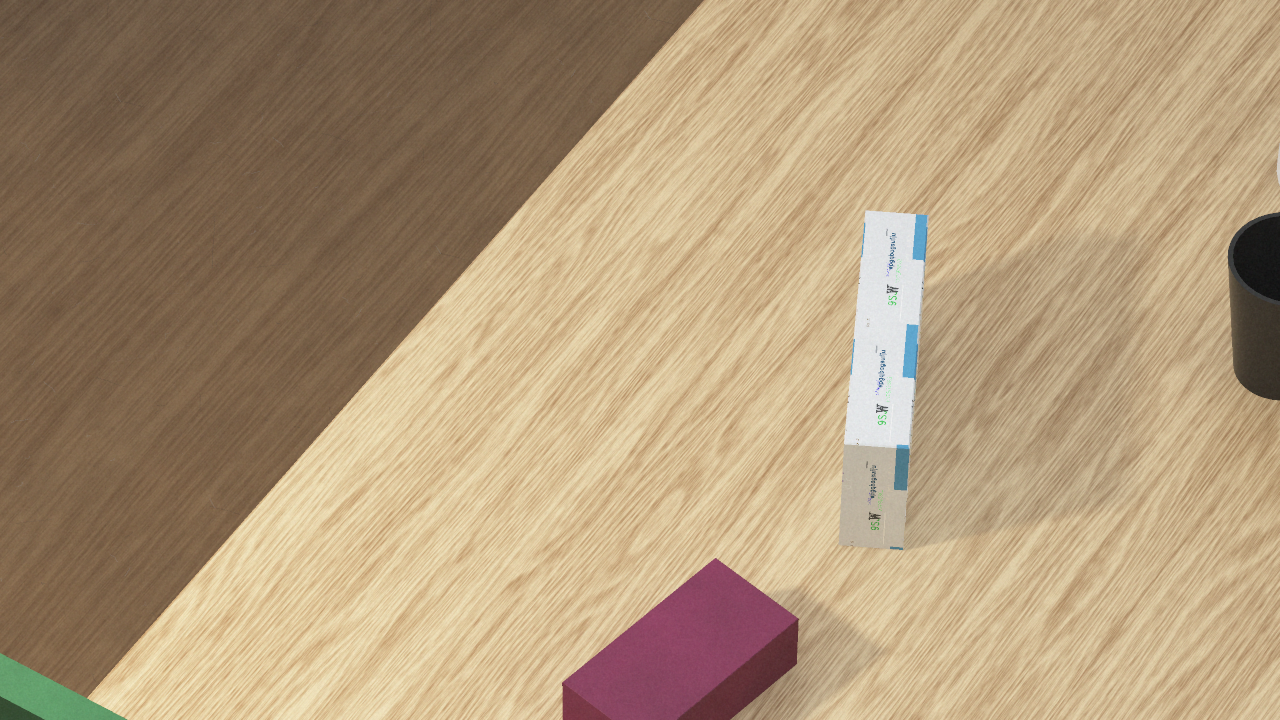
Judging by the image, how wide do you think the box located at column 883, row 380 is?
Answer:
Approx. 0.04 m
Please tell me how long the box located at column 883, row 380 is.
Answer:
Approx. 0.19 m
